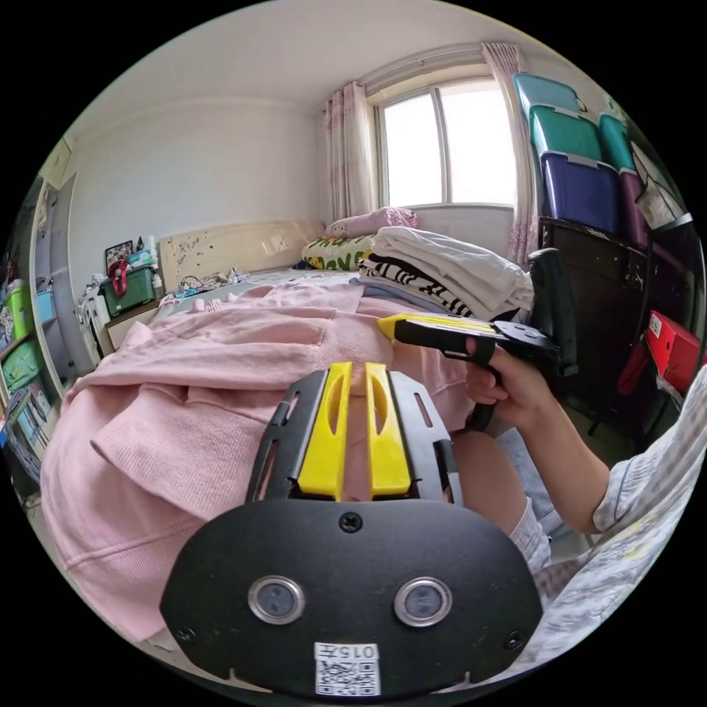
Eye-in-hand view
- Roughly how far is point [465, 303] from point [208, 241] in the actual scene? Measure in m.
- 3.32 m.
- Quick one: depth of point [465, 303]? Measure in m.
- 0.56 m.
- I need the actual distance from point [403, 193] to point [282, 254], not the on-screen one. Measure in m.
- 2.12 m.
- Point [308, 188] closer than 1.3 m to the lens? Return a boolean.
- False
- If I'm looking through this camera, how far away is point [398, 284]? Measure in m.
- 0.67 m.
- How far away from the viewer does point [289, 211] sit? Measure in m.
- 2.83 m.
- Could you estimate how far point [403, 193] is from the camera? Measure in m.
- 2.40 m.
